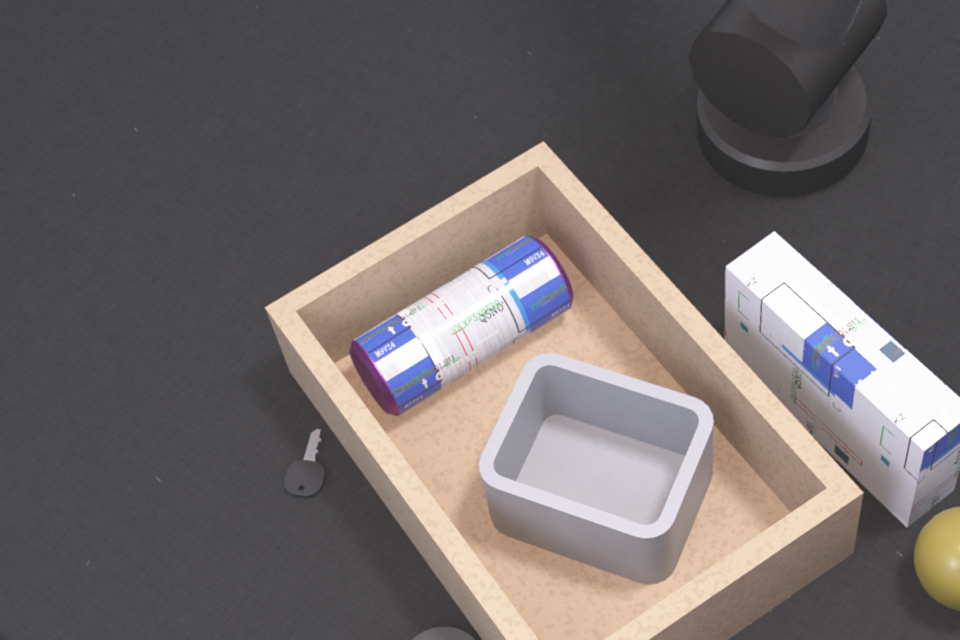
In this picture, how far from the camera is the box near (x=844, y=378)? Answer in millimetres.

It's roughly 946mm from the lens.

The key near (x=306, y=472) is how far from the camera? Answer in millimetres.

Somewhere near 1052mm.

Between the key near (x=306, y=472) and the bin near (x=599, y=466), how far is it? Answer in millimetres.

approx 176mm

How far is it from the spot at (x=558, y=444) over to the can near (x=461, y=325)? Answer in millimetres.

Around 91mm.

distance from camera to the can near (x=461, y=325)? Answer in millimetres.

Depth: 1038mm.

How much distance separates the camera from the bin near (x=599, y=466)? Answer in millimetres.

It's 1030mm away.

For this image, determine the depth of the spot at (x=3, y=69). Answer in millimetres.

Looks like 1261mm.

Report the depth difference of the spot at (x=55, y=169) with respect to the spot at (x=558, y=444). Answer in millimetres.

That's about 165mm.

